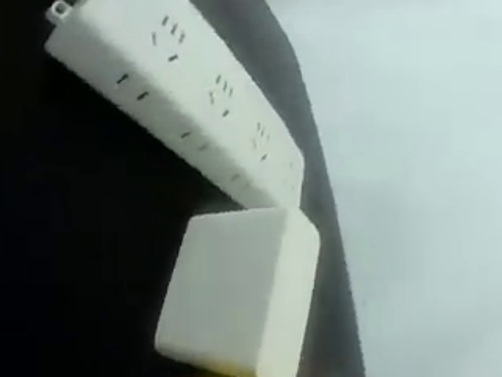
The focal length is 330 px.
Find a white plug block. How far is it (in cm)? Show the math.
Position in the image: (236, 308)
Edge pixels: (222, 372), (259, 209)
Size in the image = √((259 - 222)² + (372 - 209)²) = 167 px
Real size ≈ 6.5 cm
Distance from the camera = focal length · real size / size in the image = 330 · 6.5 / 167 = 12.8 cm
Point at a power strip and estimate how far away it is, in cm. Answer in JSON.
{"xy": [135, 39], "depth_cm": 11.1}
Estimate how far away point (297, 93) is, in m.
0.564
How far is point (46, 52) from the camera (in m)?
0.098
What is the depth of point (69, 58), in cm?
10.1
